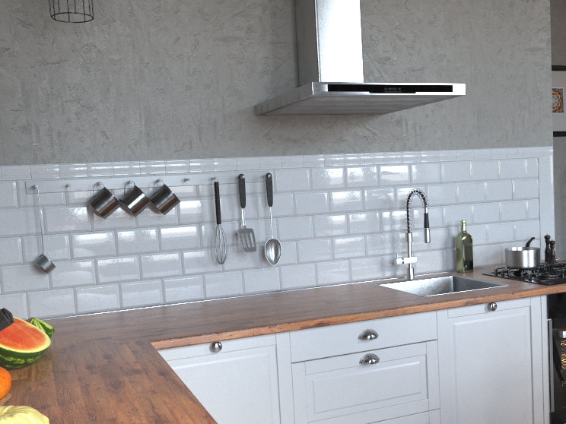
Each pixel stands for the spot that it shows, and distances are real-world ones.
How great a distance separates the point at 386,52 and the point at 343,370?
1.73 metres

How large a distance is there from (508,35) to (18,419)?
334cm

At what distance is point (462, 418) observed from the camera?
2.87m

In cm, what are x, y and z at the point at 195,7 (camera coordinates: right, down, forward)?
(-40, -94, 318)

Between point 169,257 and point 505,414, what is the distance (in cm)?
168

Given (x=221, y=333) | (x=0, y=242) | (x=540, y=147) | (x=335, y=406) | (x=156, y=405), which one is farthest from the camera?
(x=540, y=147)

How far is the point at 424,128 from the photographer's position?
11.9ft

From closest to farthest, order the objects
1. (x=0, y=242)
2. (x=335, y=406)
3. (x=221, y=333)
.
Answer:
(x=221, y=333) → (x=335, y=406) → (x=0, y=242)

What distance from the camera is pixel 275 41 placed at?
131 inches

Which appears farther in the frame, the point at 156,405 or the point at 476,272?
the point at 476,272

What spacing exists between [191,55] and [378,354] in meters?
1.61

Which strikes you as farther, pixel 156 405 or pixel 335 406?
pixel 335 406

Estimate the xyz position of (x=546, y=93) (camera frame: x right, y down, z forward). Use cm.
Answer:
(154, -69, 390)

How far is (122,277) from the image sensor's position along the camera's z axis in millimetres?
3048

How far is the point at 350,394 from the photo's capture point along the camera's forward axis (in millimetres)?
2672

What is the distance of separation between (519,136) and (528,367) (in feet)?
4.76

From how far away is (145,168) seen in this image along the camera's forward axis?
3072 millimetres

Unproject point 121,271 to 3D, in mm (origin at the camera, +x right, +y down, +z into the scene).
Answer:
(-722, 268, 3043)

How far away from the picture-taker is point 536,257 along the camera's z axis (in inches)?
132

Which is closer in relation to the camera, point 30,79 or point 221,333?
point 221,333

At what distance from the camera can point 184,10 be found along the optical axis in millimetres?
3166

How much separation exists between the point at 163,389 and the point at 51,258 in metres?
1.38

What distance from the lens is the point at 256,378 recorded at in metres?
2.53
